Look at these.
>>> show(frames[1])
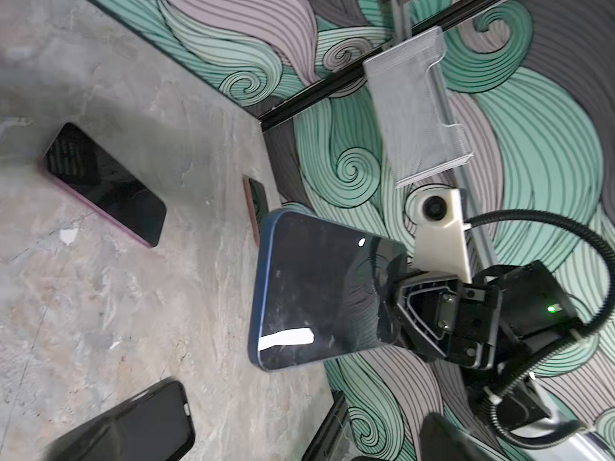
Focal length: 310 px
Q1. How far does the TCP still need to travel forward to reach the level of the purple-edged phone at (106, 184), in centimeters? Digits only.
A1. 28.7

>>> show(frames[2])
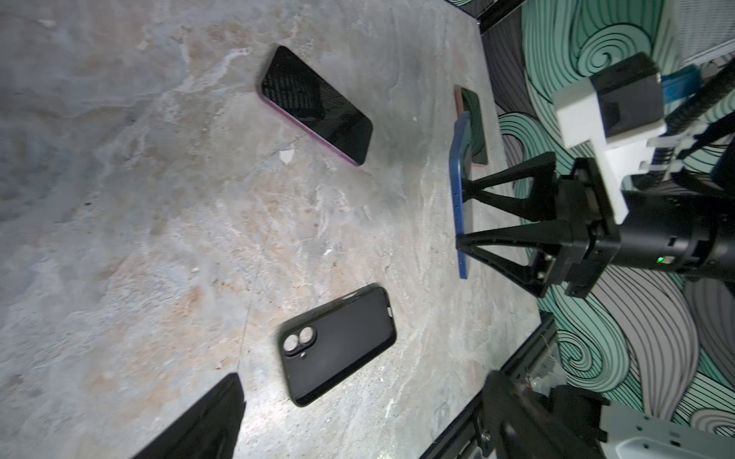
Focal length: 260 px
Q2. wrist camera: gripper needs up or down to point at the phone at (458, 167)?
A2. up

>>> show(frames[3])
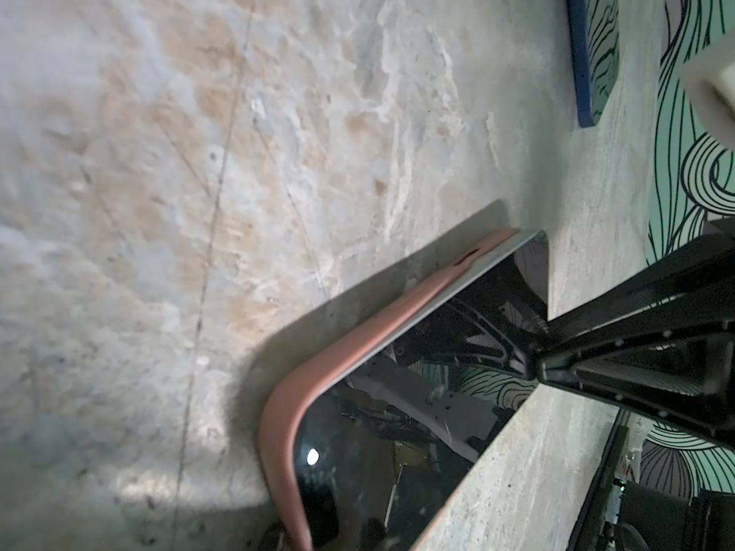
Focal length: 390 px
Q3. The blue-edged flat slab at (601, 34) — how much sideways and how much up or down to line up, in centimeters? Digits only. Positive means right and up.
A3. (+16.7, +12.4)

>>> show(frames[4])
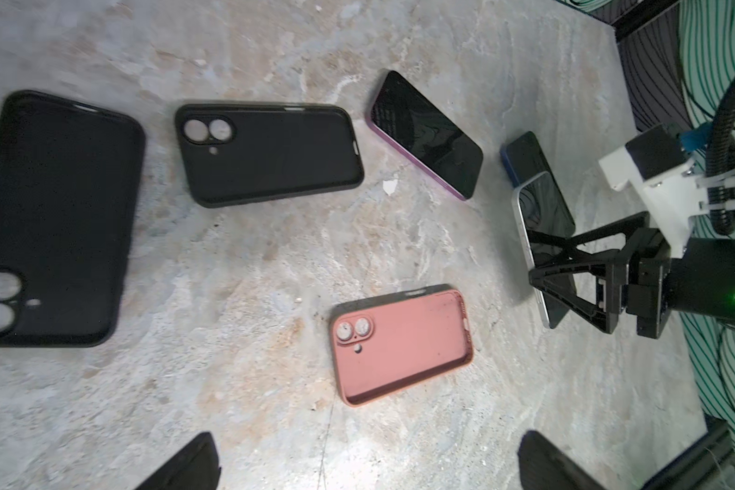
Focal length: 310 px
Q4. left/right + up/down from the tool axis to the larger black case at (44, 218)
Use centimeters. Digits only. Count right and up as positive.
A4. (-20.1, +2.6)

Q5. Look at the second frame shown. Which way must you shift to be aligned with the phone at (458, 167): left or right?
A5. right

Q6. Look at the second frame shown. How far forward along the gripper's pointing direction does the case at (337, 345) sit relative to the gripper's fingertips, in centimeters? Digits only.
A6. 15.3

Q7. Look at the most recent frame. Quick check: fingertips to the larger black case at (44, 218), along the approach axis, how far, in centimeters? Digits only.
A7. 13.1

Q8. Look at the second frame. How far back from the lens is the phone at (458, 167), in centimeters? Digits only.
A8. 21.2

